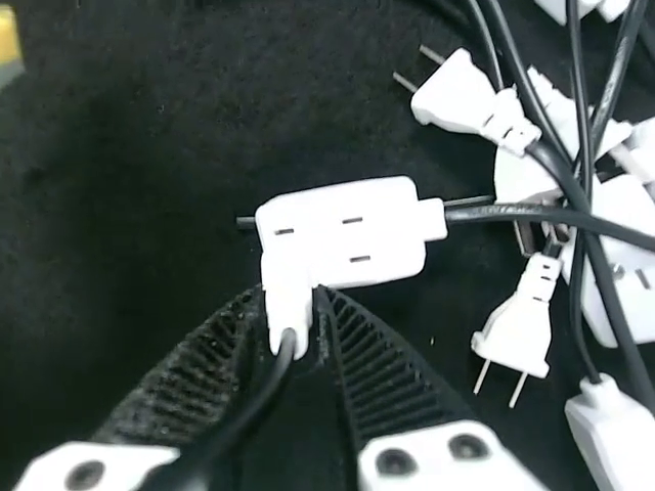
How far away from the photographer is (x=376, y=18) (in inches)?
6.54

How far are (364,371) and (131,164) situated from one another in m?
0.118

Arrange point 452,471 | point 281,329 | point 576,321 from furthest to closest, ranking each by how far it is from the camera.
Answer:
1. point 576,321
2. point 281,329
3. point 452,471

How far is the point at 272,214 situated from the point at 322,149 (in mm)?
38

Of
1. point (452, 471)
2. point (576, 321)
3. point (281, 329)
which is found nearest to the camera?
point (452, 471)

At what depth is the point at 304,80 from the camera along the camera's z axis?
16.7 centimetres

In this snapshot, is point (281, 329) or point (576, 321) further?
point (576, 321)

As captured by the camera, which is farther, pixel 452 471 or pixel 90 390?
pixel 90 390

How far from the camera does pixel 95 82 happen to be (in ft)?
0.551

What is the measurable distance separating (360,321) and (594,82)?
0.125m

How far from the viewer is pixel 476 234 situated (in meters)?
0.165

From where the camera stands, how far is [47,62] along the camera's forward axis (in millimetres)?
168

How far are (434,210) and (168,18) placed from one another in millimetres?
117

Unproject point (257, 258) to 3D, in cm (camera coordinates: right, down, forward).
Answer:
(-2.3, 0.7, 16.7)

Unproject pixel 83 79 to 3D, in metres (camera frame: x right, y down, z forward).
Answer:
(-0.086, -0.057, 0.168)

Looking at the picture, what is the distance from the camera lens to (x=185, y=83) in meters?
0.167

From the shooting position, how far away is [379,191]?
0.456 feet

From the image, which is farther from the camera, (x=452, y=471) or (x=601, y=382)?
(x=601, y=382)

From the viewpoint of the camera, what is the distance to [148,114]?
6.59 inches

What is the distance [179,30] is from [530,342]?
0.161m

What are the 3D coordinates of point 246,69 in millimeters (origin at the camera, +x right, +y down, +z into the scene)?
(-27, -61, 167)

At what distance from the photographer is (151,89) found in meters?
0.167

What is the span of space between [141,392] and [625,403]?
14.2 cm
